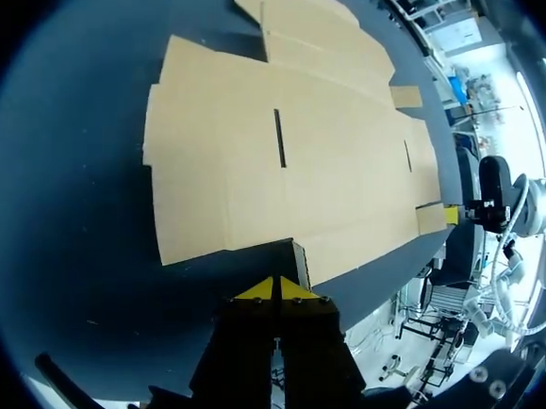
**Question:** How far are the surface at 216,95 and the surface at 409,204 from each other? (in m) Roughly is fine.
**Answer:** 0.24 metres

**Question:** whats closer to the camera the box located at 287,155 or the surface at 361,259
**Answer:** the box located at 287,155

**Question:** How far back from the lens is the surface at 120,224? (in m) Roughly is fine.
**Answer:** 0.09 metres

